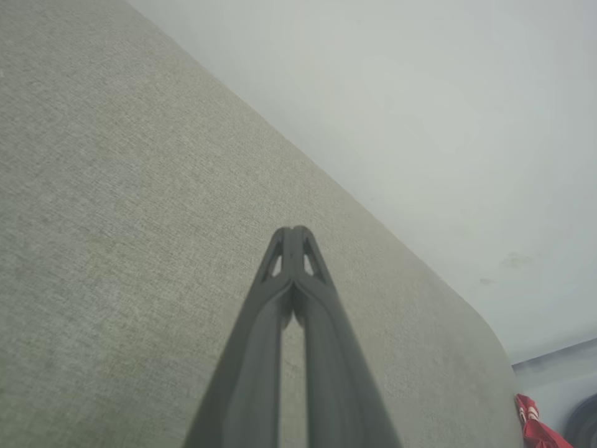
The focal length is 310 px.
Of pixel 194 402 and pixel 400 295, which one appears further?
pixel 400 295

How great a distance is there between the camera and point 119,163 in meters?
0.21

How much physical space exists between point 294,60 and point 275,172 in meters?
0.30

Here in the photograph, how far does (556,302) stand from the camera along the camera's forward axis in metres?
0.87

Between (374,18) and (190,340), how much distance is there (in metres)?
0.54

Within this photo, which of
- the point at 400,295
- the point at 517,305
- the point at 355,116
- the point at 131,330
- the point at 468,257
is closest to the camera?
the point at 131,330

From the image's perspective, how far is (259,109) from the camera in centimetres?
59.3

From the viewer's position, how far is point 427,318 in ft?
1.33

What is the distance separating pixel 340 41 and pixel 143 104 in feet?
1.27

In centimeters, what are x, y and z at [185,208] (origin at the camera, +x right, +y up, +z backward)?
(-8.3, 1.2, -22.4)

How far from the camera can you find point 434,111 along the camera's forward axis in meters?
0.57

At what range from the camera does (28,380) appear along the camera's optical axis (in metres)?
0.12

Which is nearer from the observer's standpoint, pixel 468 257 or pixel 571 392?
pixel 468 257

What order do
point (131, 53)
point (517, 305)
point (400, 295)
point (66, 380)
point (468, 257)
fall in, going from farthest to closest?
point (517, 305), point (468, 257), point (400, 295), point (131, 53), point (66, 380)

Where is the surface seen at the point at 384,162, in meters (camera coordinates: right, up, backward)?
(0.180, 0.133, -0.642)

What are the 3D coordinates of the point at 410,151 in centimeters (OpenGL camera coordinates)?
(23.0, 15.1, -62.2)

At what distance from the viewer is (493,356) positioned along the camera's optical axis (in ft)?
1.70

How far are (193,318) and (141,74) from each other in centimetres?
23.4

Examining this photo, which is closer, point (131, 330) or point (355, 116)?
point (131, 330)

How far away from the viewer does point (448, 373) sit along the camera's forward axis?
36.1 centimetres

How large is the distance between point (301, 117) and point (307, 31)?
0.491ft

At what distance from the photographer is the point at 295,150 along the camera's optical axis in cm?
43.1

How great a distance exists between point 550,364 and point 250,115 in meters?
1.27
